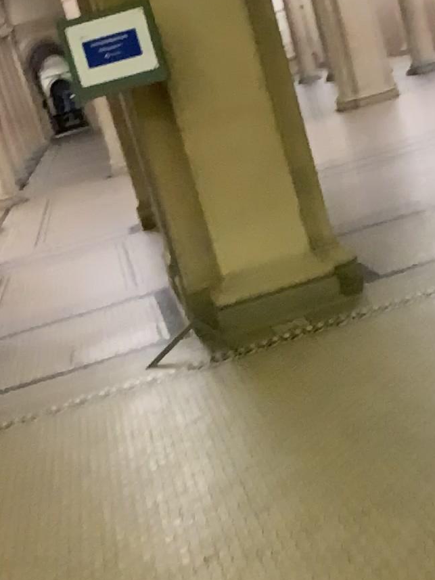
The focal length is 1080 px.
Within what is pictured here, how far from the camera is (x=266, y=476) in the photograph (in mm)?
3795

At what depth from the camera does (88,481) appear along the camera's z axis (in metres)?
4.26

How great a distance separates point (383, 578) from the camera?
2.86 meters

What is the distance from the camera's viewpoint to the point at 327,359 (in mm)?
4919

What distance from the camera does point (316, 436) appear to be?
13.3ft

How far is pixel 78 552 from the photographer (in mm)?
3612

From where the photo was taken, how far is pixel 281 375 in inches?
193
